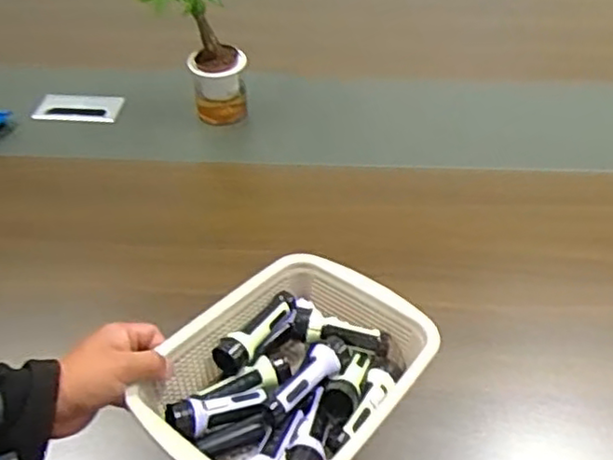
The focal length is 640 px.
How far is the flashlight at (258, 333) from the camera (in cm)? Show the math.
Opposite edges: (215, 366), (295, 302)
Real size ≈ 10.3 cm
Size in pixels = √((295 − 215)² + (366 − 302)²) = 102 px
Distance from the camera = focal length × real size / size in pixels = 640 × 10.3 / 102 = 64.6 cm
